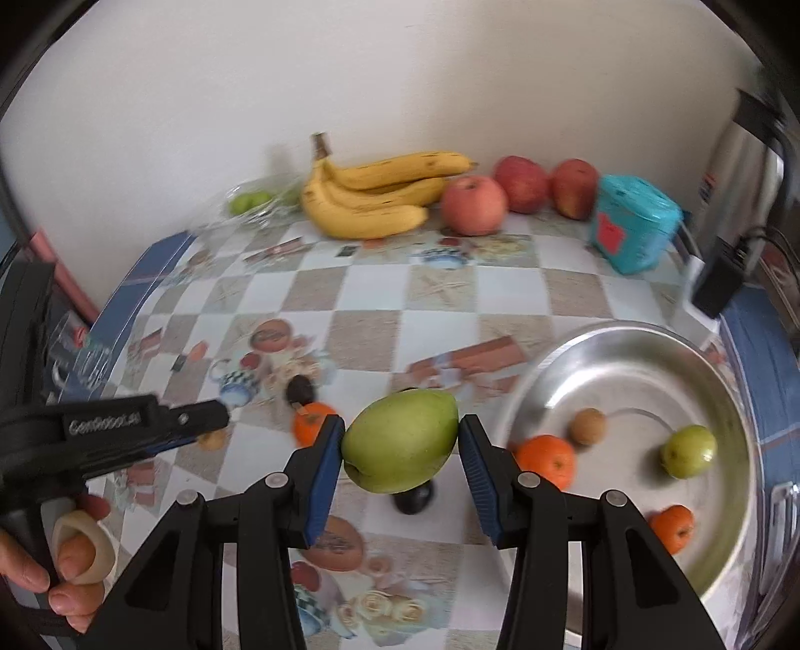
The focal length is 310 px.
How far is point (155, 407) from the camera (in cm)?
8.9
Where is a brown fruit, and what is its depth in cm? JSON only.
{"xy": [589, 426], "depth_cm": 16.8}
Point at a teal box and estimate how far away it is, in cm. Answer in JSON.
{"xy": [633, 230], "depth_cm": 21.6}
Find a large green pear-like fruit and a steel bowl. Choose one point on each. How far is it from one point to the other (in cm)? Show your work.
Large green pear-like fruit: pixel (401, 440), depth ≈ 10.3 cm
Steel bowl: pixel (645, 360), depth ≈ 18.9 cm
Gap across the image ≈ 20.1 cm
Depth gap = 18.9 - 10.3 = 8.6 cm
Straight-line distance = √(gap across the image² + depth gap²) = √(20.1² + 8.6²) = 21.9 cm
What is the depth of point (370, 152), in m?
0.39
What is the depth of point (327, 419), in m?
0.11
